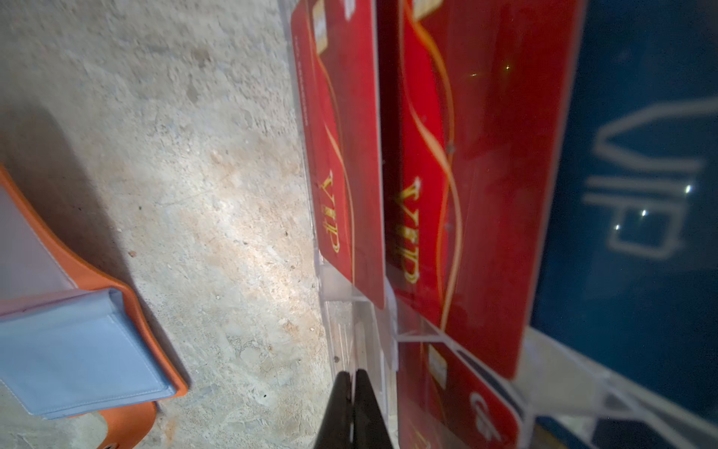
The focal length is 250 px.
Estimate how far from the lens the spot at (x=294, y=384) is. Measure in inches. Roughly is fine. Roughly 6 inches.
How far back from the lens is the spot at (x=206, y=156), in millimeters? 112 millimeters.
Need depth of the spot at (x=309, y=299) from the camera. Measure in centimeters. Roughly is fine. The spot at (x=309, y=299) sits about 13 centimeters away.
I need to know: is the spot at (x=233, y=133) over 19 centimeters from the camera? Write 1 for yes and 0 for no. 0
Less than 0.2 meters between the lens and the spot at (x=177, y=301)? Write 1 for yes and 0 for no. 1
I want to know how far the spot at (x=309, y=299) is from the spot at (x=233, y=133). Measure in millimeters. Roughly 82 millimeters in a straight line.
